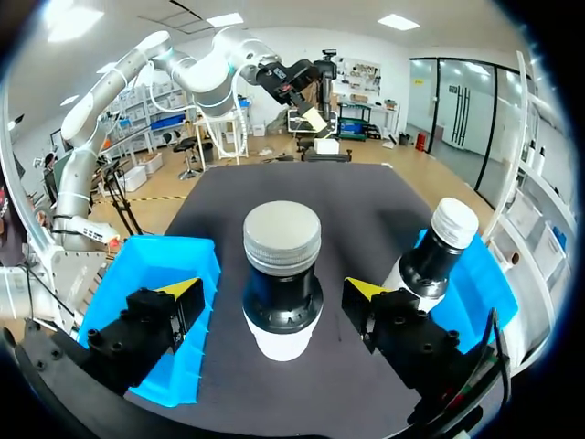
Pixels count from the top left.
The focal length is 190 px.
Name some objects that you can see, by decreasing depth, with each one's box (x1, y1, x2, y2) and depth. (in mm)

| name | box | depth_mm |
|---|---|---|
| white storage bin | [252, 125, 265, 136] | 3744 |
| white storage bin | [132, 140, 146, 151] | 3705 |
| blue plastic bin | [151, 114, 186, 130] | 3416 |
| red fire extinguisher | [416, 133, 426, 152] | 3254 |
| white shelving rack | [106, 82, 186, 158] | 3045 |
| white storage bin | [141, 153, 164, 175] | 2512 |
| black stool | [173, 137, 201, 180] | 2167 |
| white storage bin | [121, 166, 147, 192] | 2134 |
| black and white bottle | [383, 198, 478, 312] | 121 |
| black and white bottle | [243, 201, 324, 361] | 103 |

